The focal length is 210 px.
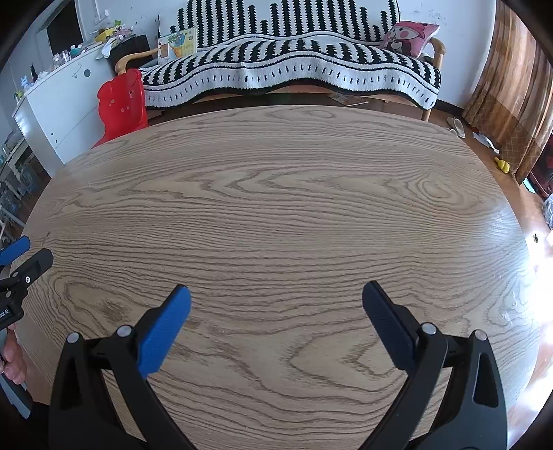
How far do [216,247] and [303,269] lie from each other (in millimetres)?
85

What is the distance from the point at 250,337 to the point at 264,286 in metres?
0.046

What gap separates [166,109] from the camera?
0.825 meters

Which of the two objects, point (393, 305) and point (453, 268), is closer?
point (393, 305)

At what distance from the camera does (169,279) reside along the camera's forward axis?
18.3 cm

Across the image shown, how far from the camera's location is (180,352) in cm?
14.5

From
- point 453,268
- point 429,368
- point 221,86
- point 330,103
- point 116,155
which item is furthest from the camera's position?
point 330,103

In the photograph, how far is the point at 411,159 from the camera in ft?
0.823

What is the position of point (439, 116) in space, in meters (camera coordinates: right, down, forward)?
(1.354, -0.920, 1.191)

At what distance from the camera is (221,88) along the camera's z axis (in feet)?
2.476

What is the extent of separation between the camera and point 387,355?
13.2 cm

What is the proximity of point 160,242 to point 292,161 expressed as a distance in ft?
0.608

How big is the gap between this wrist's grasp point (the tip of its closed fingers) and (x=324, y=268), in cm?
6.4

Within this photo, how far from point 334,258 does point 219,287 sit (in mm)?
105

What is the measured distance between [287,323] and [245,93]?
0.903 metres

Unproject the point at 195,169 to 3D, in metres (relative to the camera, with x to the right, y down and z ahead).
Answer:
(-0.111, -0.079, 0.267)

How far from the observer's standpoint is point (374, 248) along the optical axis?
0.609 feet

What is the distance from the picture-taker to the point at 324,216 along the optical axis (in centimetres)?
20.9

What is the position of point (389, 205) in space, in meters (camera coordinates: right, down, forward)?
(0.123, -0.024, 0.210)

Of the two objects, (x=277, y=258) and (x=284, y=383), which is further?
(x=277, y=258)

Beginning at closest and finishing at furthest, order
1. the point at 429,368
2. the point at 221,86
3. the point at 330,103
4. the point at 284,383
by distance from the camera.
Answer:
the point at 429,368
the point at 284,383
the point at 221,86
the point at 330,103

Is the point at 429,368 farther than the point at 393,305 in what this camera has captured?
No

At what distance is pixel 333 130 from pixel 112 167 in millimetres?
408

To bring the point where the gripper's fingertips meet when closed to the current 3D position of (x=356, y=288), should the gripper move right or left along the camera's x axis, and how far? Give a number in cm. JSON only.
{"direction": "right", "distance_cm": 6.7}

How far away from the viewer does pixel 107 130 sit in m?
0.748

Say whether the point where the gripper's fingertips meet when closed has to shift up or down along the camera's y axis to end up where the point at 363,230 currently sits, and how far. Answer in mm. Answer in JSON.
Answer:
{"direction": "up", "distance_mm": 33}

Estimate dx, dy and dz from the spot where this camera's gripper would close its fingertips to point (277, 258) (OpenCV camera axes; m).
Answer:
(-0.001, -0.008, 0.059)
